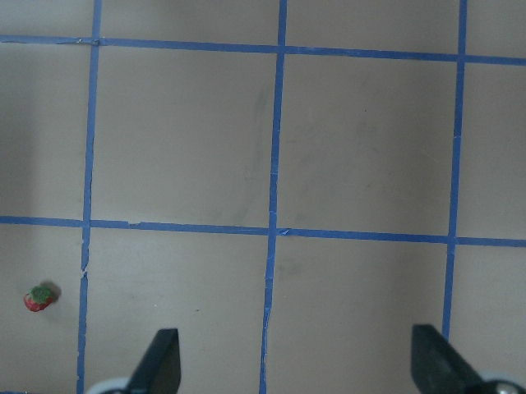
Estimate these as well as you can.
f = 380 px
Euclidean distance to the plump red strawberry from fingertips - 438 mm
